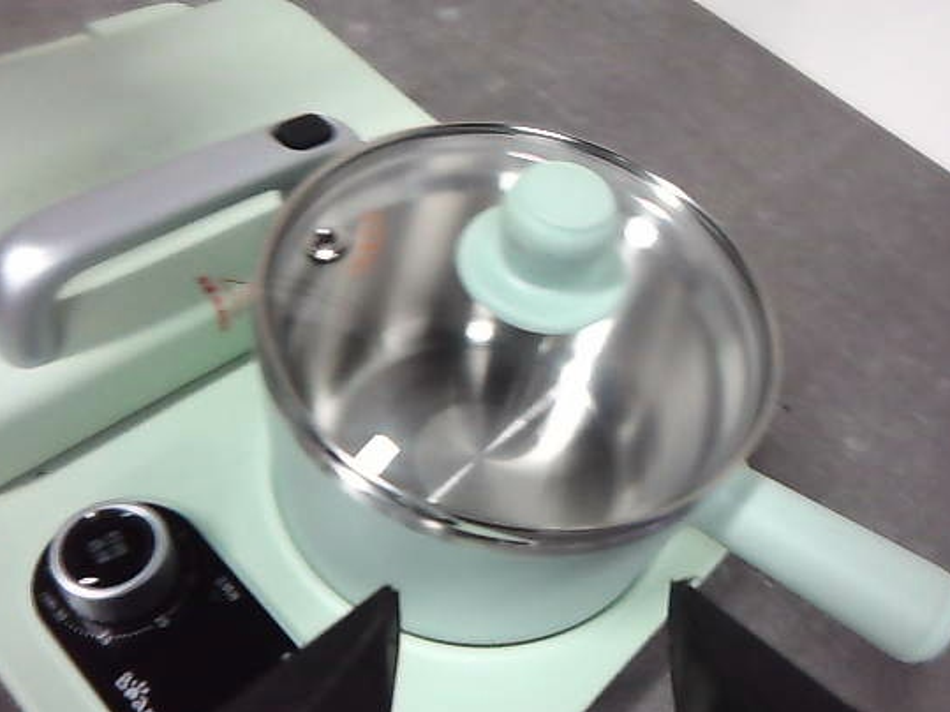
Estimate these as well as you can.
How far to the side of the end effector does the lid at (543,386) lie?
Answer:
Right by 0.004 m
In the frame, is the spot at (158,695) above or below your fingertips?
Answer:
Below
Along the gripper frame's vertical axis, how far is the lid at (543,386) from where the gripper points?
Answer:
Down by 0.021 m
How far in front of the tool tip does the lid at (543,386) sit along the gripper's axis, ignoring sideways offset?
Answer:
0.169 m
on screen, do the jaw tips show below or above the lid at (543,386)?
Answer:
Below
